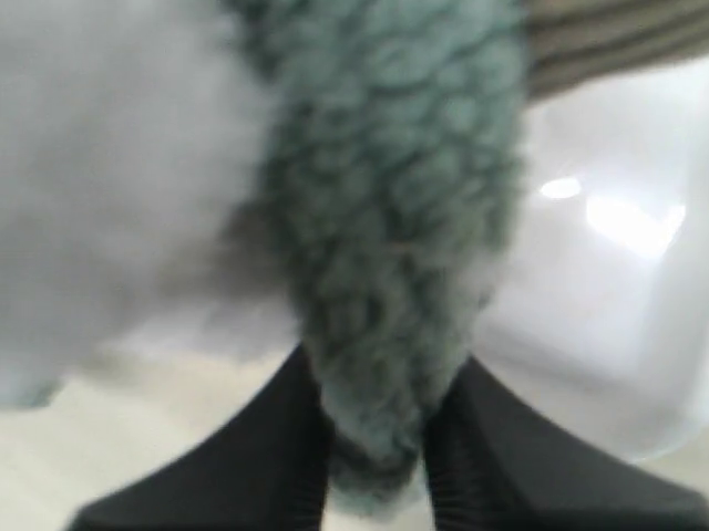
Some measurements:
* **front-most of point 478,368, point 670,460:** point 478,368
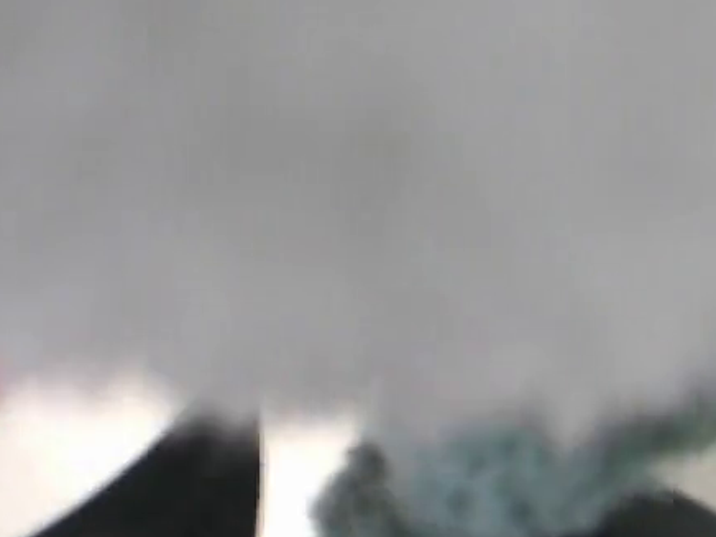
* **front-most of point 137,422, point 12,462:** point 137,422
